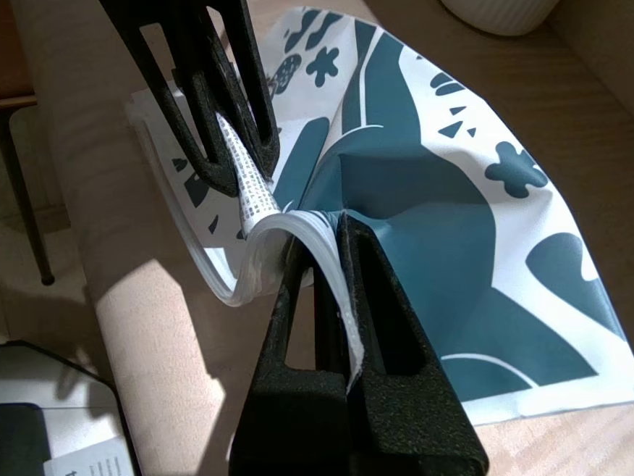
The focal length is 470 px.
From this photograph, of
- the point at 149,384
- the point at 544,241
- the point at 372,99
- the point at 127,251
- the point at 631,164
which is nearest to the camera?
the point at 544,241

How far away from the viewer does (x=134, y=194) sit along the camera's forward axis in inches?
8.28

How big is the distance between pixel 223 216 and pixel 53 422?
1.737ft

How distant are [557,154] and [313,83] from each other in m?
0.20

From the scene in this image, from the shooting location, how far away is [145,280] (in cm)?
19.3

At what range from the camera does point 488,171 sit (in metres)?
0.10

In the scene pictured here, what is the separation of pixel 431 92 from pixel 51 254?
104.3 centimetres

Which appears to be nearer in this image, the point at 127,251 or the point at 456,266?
the point at 456,266

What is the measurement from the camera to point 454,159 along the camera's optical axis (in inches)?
4.16

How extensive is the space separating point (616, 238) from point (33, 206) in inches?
43.28

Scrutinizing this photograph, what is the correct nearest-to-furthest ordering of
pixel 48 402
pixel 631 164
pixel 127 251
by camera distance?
pixel 127 251 < pixel 631 164 < pixel 48 402

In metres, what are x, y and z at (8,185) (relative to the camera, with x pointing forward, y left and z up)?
(1.024, 0.709, 0.120)

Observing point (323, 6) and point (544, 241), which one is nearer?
point (544, 241)

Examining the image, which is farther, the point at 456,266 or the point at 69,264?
the point at 69,264

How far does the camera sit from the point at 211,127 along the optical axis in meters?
0.13

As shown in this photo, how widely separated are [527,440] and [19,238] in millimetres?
1066

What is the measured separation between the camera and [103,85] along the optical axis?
0.24 m

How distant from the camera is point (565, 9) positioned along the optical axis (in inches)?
14.18

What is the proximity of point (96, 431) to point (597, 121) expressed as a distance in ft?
2.02

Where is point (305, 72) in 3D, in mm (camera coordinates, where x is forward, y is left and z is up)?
(169, 5, 60)

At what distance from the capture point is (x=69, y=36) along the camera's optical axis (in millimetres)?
251

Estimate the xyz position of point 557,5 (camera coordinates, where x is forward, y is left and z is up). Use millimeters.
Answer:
(364, -182, 177)

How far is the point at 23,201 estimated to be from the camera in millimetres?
783
